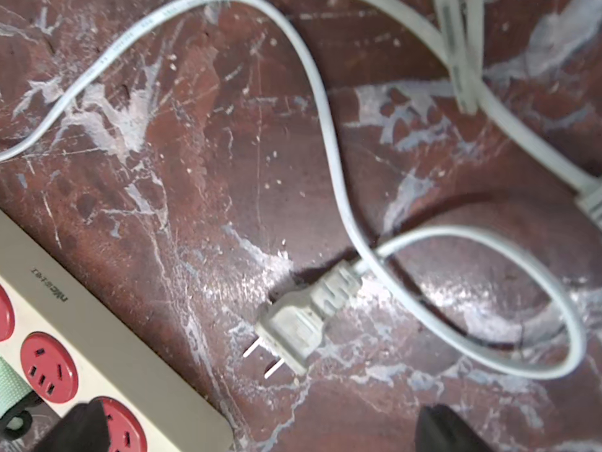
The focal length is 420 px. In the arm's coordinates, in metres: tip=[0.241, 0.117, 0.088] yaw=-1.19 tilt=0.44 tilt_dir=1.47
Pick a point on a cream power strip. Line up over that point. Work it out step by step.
Cream power strip: at (42, 320)
Where the gripper would land: (335, 272)
Gap right in the picture ~ -0.136 m
Gap up in the picture ~ -0.040 m
Picture right, in the arm's axes = (cos(yaw), sin(yaw)) = (cos(-1.19), sin(-1.19)) = (0.372, -0.928)
Picture up, in the arm's axes = (-sin(yaw), cos(yaw)) = (0.928, 0.372)
Move = gap right * picture right + gap up * picture up = -0.136 * (0.372, -0.928) + (-0.040) * (0.928, 0.372) = (-0.088, 0.111) m
Goal = tip + move = (0.241, 0.117) + (-0.088, 0.111) = (0.153, 0.228) m
Distance to move = sqrt((-0.088)**2 + 0.111**2) = 0.142 m
Lined up to begin with (within 0.02 m)? 0.142 >= 0.02, so no
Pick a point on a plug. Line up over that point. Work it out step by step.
Plug: at (290, 327)
Where the gripper would land: (335, 272)
Gap right in the picture ~ -0.016 m
Gap up in the picture ~ -0.023 m
Picture right, in the arm's axes = (cos(yaw), sin(yaw)) = (cos(-1.19), sin(-1.19)) = (0.372, -0.928)
Picture up, in the arm's axes = (-sin(yaw), cos(yaw)) = (0.928, 0.372)
Move = gap right * picture right + gap up * picture up = -0.016 * (0.372, -0.928) + (-0.023) * (0.928, 0.372) = (-0.027, 0.006) m
Goal = tip + move = (0.241, 0.117) + (-0.027, 0.006) = (0.214, 0.123) m
Distance to move = sqrt((-0.027)**2 + 0.006**2) = 0.028 m
Lined up to begin with (within 0.02 m)? 0.028 >= 0.02, so no
